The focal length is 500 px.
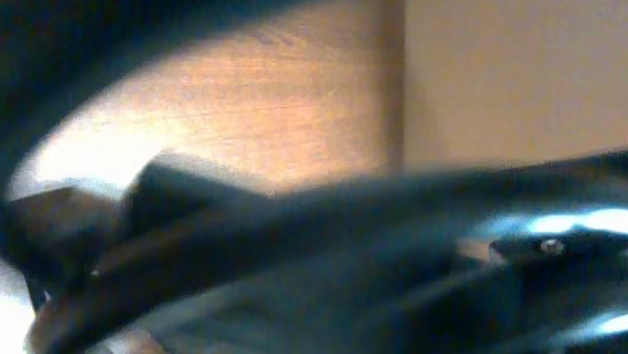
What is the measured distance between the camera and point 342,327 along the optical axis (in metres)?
0.078

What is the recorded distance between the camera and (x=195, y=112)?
497 mm

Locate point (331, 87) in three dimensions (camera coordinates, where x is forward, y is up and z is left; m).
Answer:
(0.719, 0.126, -0.025)

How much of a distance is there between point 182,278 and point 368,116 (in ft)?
2.527

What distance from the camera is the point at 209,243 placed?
0.227 ft

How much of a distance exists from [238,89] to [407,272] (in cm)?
49.9

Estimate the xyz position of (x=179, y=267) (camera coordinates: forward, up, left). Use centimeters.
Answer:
(6.9, -1.3, 1.9)

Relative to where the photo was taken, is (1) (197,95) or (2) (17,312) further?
(1) (197,95)

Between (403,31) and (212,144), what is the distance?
0.528m

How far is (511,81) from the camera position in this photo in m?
0.863

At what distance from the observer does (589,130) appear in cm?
81.2

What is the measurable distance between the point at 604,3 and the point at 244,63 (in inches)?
22.88

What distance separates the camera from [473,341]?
0.245 ft

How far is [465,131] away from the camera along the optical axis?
3.004 ft

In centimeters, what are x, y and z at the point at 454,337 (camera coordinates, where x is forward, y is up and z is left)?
(7.5, -2.5, -2.2)

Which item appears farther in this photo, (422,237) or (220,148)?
(220,148)

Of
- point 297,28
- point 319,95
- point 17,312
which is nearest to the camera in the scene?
point 17,312

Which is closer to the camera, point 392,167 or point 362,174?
point 362,174

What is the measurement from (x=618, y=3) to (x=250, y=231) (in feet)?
2.895

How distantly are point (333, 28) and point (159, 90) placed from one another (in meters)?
0.330

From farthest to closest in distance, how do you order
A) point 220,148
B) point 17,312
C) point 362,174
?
1. point 362,174
2. point 220,148
3. point 17,312

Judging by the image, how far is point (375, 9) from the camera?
81.7cm

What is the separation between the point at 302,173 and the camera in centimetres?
67.0
